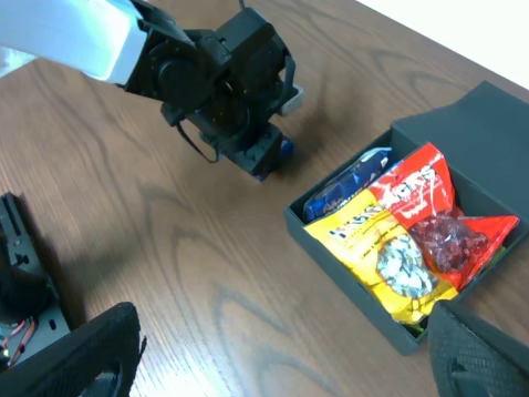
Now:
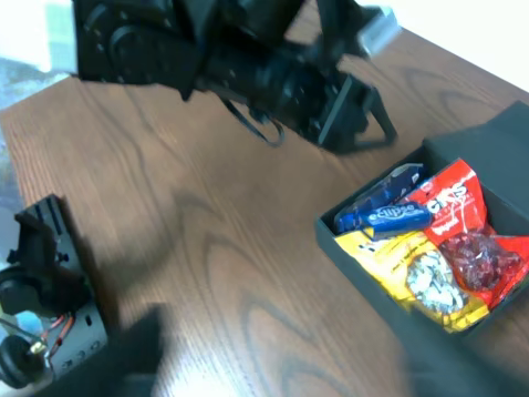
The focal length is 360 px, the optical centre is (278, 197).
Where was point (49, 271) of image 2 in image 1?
[8, 273]
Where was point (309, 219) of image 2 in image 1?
[278, 207]
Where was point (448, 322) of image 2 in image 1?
[418, 306]
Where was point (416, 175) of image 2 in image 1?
[385, 159]
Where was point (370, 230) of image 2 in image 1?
[340, 216]
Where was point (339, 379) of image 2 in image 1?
[313, 368]
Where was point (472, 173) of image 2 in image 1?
[439, 155]
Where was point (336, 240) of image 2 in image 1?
[306, 228]
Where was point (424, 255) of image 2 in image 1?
[394, 239]
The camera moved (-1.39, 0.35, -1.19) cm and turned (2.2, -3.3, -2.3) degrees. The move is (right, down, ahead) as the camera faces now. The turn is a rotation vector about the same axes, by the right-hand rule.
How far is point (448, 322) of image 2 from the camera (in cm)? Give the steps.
Match in image 1: (418, 306)
Lens distortion: small
Without the rotation = (418, 306) rotated by (-2.2, 3.3, 2.3) degrees = (439, 330)
Parallax in x = 439 - 448 = -9 px, too small to triangulate
Estimated depth ≈ 36.2 cm
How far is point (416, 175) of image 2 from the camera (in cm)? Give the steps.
Match in image 1: (385, 159)
Lens distortion: small
Without the rotation = (385, 159) rotated by (-2.2, 3.3, 2.3) degrees = (409, 177)
Parallax in x = 409 - 416 = -7 px, too small to triangulate
Estimated depth ≈ 45.7 cm
